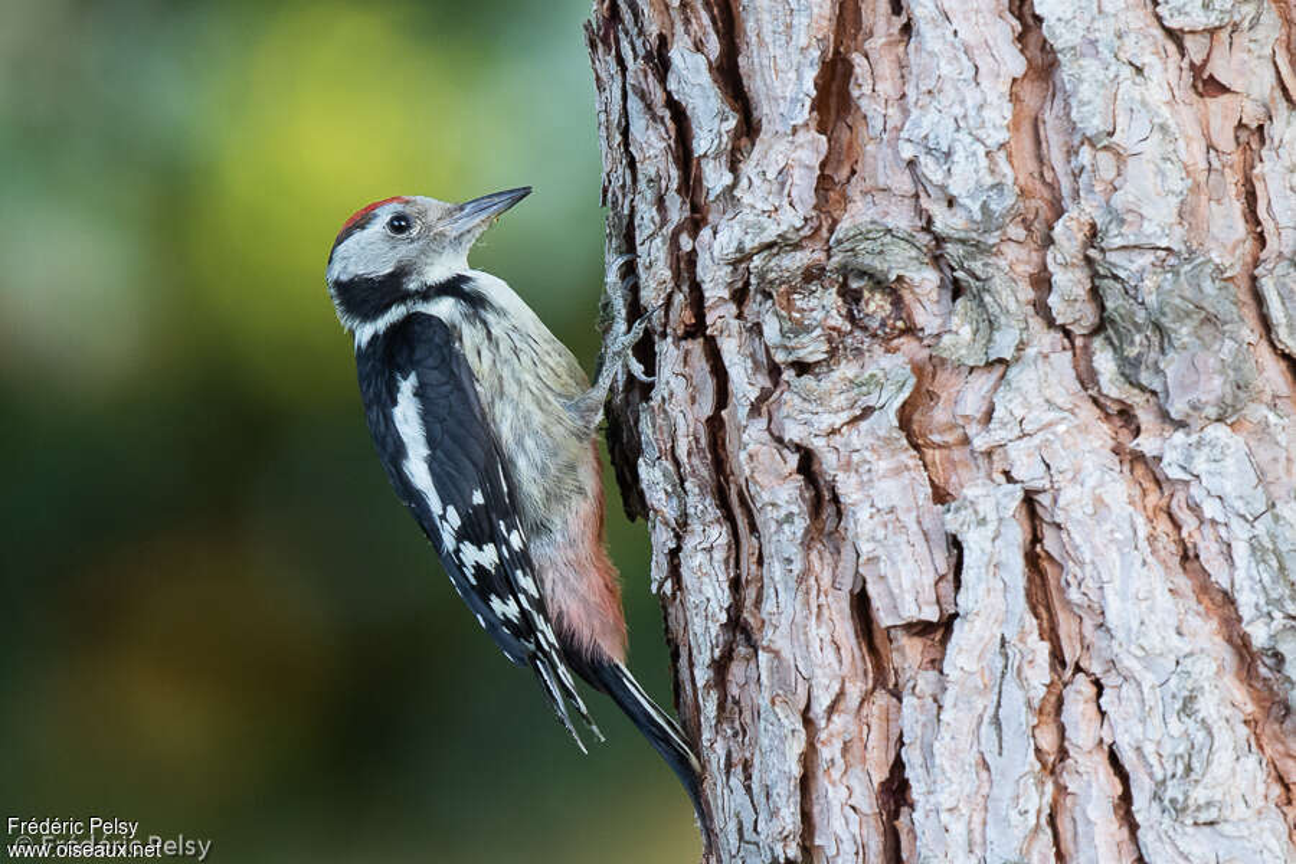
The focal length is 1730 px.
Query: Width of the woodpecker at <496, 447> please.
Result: A gripper closing on the woodpecker at <496, 447> needs an opening of about 7.2 cm.
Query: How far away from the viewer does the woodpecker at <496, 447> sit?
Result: The woodpecker at <496, 447> has a depth from the camera of 46.1 cm.
